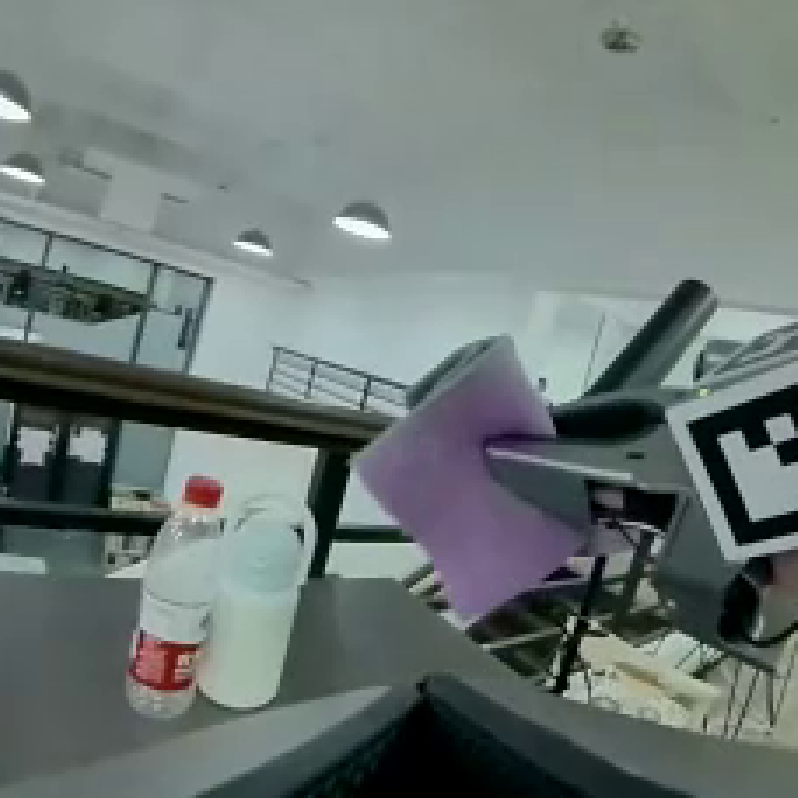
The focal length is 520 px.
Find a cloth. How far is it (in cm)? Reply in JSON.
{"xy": [477, 467], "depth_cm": 28.8}
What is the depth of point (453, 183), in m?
5.000
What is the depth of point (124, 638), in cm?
50.1
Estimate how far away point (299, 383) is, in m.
6.663
